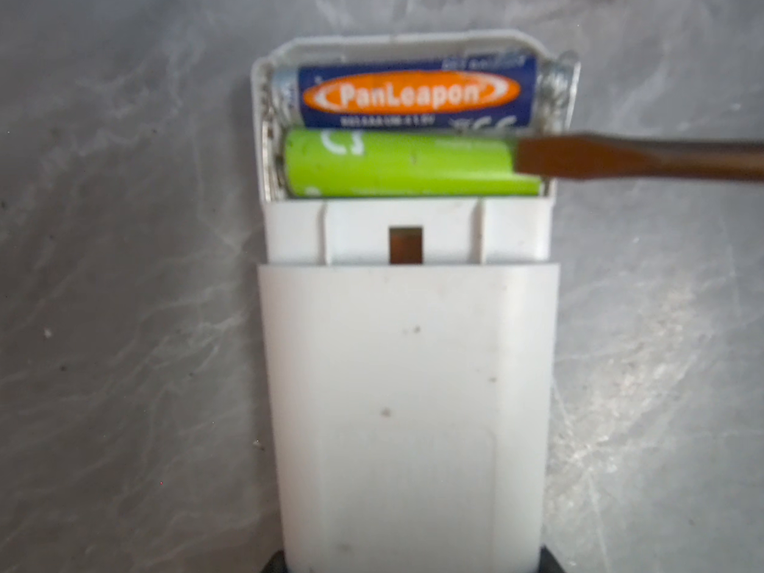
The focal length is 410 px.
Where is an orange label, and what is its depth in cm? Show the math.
Location: (405, 91)
Opposite edges: (304, 93), (520, 90)
Size in pixels = √((520 − 304)² + (93 − 90)²) = 216 px
Physical size ≈ 3.5 cm
Depth = focal length × physical size ÷ size in pixels = 410 × 3.5 ÷ 216 = 6.6 cm
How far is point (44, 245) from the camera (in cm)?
8.9
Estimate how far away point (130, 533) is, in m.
0.10
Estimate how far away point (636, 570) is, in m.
0.10
